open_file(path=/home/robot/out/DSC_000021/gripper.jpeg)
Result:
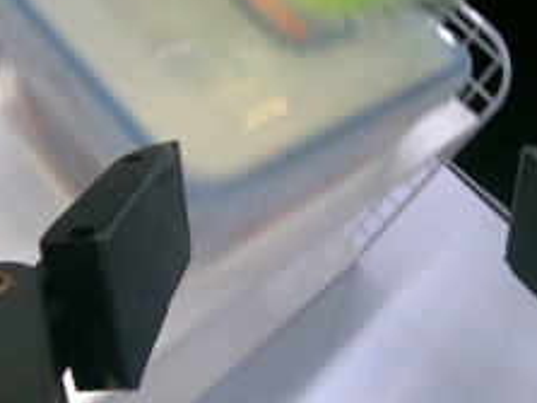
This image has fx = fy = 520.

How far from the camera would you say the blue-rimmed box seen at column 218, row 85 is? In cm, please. 18.2 cm
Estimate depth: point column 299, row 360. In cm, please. 42.5 cm
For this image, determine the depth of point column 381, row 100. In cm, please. 21.3 cm
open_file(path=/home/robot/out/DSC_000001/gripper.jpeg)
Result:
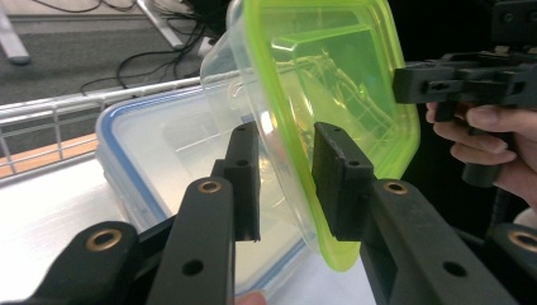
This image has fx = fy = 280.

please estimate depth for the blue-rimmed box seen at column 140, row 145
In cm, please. 14.5 cm
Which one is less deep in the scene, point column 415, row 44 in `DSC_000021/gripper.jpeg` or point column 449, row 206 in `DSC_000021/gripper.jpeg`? point column 415, row 44 in `DSC_000021/gripper.jpeg`
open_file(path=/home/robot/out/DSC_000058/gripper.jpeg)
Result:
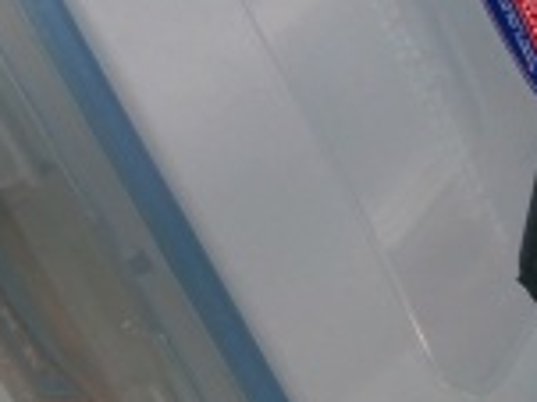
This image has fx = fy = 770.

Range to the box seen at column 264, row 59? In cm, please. 8.9 cm
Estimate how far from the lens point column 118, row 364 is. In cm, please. 8.9 cm
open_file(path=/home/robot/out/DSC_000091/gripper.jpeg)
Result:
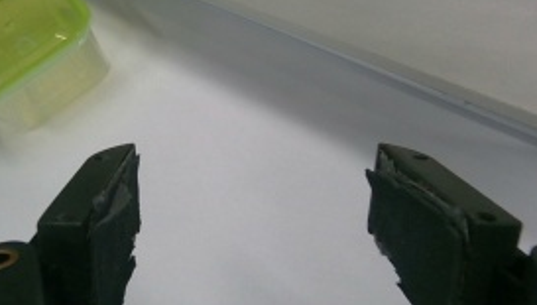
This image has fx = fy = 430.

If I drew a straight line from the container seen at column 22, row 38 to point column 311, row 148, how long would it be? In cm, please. 22.0 cm
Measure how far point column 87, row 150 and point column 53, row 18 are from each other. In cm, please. 10.0 cm
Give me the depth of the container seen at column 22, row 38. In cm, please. 28.8 cm
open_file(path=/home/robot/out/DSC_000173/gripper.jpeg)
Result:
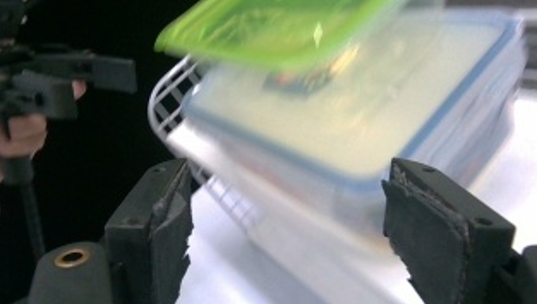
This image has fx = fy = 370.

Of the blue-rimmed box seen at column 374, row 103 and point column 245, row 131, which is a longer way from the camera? point column 245, row 131
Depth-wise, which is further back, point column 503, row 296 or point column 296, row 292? point column 296, row 292
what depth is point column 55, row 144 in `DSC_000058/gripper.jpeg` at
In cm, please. 7.4 cm
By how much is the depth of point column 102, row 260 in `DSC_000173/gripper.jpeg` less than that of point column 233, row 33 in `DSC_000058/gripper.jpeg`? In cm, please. 2.3 cm
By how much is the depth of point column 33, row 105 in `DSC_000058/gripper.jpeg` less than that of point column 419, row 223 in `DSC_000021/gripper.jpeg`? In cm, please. 50.1 cm
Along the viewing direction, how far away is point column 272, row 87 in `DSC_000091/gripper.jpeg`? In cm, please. 26.5 cm
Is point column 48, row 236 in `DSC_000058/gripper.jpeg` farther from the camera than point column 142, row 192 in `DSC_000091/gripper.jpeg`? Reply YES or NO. NO
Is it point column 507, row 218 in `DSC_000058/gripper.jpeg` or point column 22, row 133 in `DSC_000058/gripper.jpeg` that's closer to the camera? point column 22, row 133 in `DSC_000058/gripper.jpeg`
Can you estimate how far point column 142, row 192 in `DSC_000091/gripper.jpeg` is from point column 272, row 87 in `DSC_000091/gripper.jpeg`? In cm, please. 10.1 cm
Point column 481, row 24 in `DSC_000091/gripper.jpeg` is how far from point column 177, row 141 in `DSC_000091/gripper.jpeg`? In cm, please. 17.8 cm
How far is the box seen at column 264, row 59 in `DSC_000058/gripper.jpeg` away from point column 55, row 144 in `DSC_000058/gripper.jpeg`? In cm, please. 2.7 cm
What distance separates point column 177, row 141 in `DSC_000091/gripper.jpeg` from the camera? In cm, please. 26.1 cm
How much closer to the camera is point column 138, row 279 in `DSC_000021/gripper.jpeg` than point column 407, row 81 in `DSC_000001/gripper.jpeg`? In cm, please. 10.2 cm
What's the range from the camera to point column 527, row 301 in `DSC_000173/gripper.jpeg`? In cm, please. 6.2 cm
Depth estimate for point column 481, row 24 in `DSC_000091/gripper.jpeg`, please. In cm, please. 23.4 cm
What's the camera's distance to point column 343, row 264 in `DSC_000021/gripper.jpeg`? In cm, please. 48.3 cm
